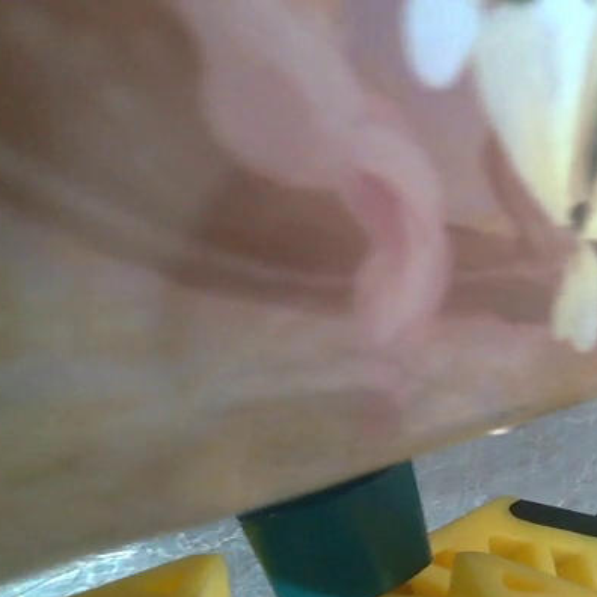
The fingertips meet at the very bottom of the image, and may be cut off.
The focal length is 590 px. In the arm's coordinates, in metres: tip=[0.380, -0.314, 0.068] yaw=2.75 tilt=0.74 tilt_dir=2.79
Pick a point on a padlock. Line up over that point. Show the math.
Padlock: at (336, 540)
Spot straight below the gripper: (179, 452)
Error right in the picture: about -0.006 m (measured in the arm's xy plane; from this camera angle, the point appears right of the landing spot)
Error up in the picture: about 0.016 m (measured in the arm's xy plane; from this camera angle, the point appears below the landing spot)
Picture right, in the arm's axes = (cos(yaw), sin(yaw)) = (cos(2.75), sin(2.75)) = (-0.924, 0.382)
Picture up, in the arm's axes = (-sin(yaw), cos(yaw)) = (-0.382, -0.924)
Move = error right * picture right + error up * picture up = -0.006 * (-0.924, 0.382) + 0.016 * (-0.382, -0.924) = (-0.001, -0.017) m
New position = tip + move = (0.380, -0.314) + (-0.001, -0.017) = (0.379, -0.331) m
Distance to move = sqrt((-0.001)^2 + (-0.017)^2) = 0.017 m
Lined up to begin with (within 0.02 m)? 0.017 < 0.02, so yes
